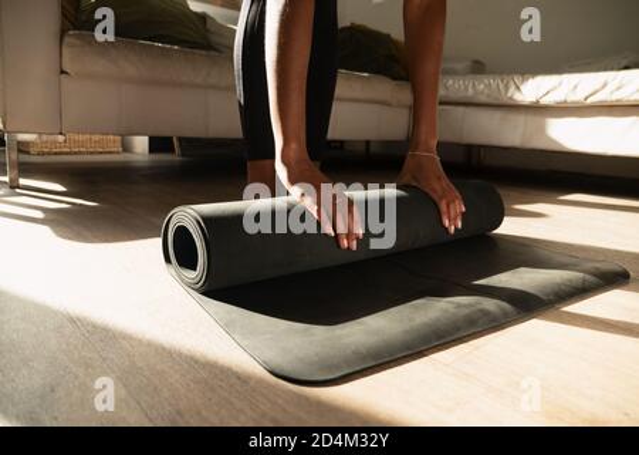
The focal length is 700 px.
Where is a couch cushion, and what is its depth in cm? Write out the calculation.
Position in the image: (196, 68)
Opposite edges: (63, 51), (409, 94)
Apparent size = √((409 − 63)² + (94 − 51)²) = 349 px
True size ≈ 95.4 cm
Depth = focal length × true size / apparent size = 700 × 95.4 / 349 = 191.3 cm
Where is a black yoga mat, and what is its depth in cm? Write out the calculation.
Position in the image: (367, 283)
Opposite edges: (183, 283), (626, 279)
Apparent size = √((626 − 183)² + (283 − 279)²) = 443 px
True size ≈ 66.0 cm
Depth = focal length × true size / apparent size = 700 × 66.0 / 443 = 104.3 cm
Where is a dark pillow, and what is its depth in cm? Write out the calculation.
Position in the image: (371, 51)
Opposite edges: (340, 37), (406, 70)
Apparent size = √((406 − 340)² + (70 − 37)²) = 74 px
True size ≈ 29.7 cm
Depth = focal length × true size / apparent size = 700 × 29.7 / 74 = 280.9 cm
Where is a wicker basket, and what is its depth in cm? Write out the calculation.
Position in the image: (74, 145)
Opposite edges: (20, 147), (121, 144)
Apparent size = √((121 − 20)² + (147 − 144)²) = 101 px
True size ≈ 43.2 cm
Depth = focal length × true size / apparent size = 700 × 43.2 / 101 = 299.4 cm
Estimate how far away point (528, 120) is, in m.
2.35
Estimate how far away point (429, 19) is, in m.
1.30
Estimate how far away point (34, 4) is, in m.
1.69
